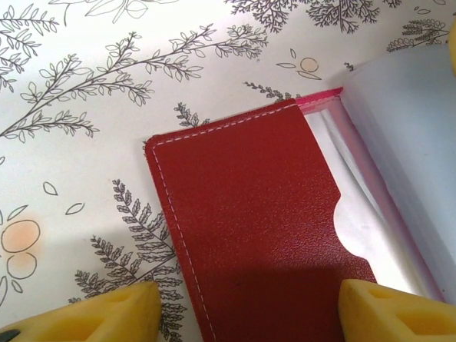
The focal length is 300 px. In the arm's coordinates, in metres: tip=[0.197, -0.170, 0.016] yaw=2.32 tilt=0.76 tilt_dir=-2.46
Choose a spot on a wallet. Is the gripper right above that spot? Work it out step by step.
Wallet: pixel (249, 207)
Going straight down, the gripper lands at: (249, 294)
Offset right in the image ≈ 0.000 m
Offset up in the image ≈ 0.028 m
Image right, in the arm's axes = (cos(yaw), sin(yaw)) = (cos(2.32), sin(2.32)) = (-0.681, 0.732)
Image up, in the arm's axes = (-sin(yaw), cos(yaw)) = (-0.732, -0.681)
Move = offset right · image right + offset up · image up = 0.000 · (-0.681, 0.732) + 0.028 · (-0.732, -0.681) = (-0.020, -0.019) m
New position = tip + move = (0.197, -0.170) + (-0.020, -0.019) = (0.177, -0.189) m
Distance to move = √((-0.020)² + (-0.019)²) = 0.028 m
Lined up (within 0.02 m)? 0.028 ≥ 0.02, so no
